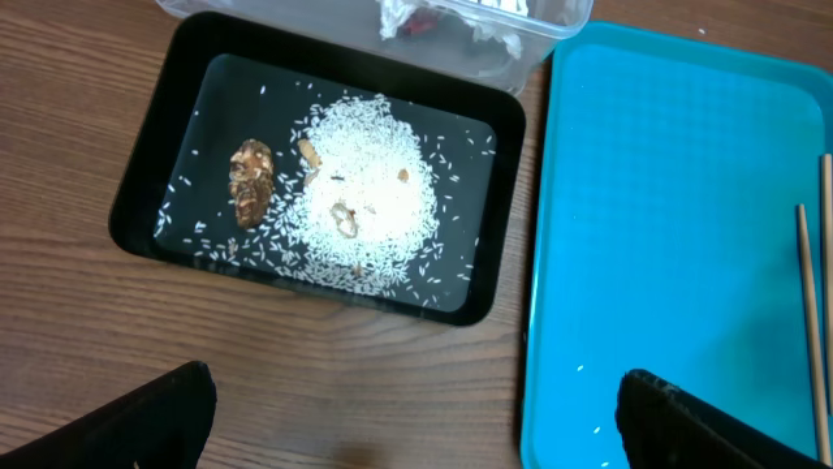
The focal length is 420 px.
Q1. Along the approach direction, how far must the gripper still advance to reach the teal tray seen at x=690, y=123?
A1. Approx. 0.332 metres

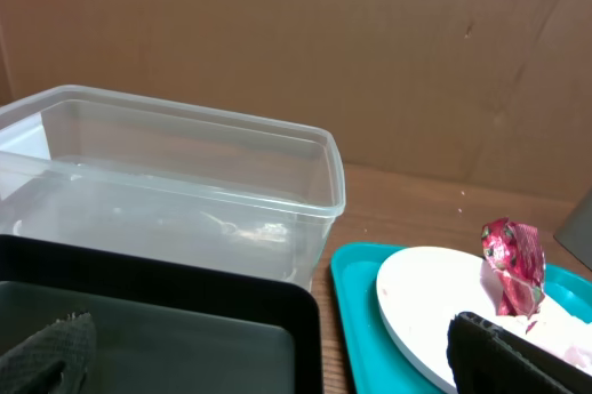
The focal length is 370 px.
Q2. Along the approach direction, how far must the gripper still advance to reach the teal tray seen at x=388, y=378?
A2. Approx. 0.118 metres

